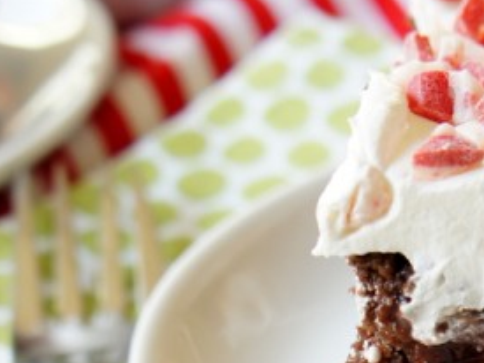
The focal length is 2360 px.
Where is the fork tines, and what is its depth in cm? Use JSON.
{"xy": [69, 258], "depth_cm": 38.1}
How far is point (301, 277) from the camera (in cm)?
36.0
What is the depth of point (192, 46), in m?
0.466
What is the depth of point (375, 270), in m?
0.296
